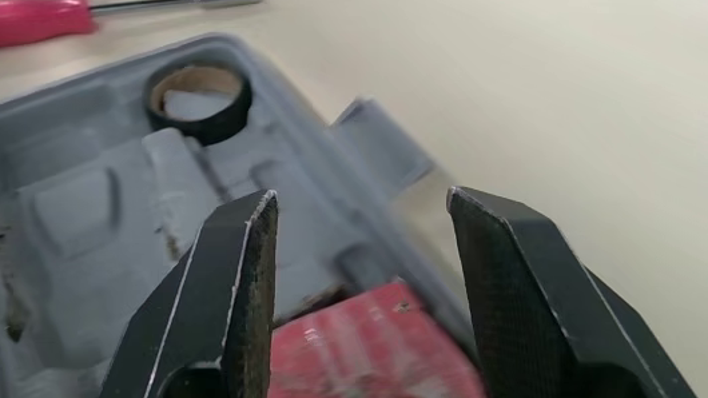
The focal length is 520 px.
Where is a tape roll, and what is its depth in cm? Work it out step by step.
Pixel: (183, 78)
Endpoints: (144, 103), (250, 103)
Size in pixels = 250 - 144 = 106 px
Physical size ≈ 4.4 cm
Depth = focal length × physical size / size in pixels = 520 × 4.4 / 106 = 21.6 cm
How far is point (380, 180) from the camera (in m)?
0.201
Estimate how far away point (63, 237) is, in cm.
18.9
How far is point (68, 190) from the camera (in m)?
0.207
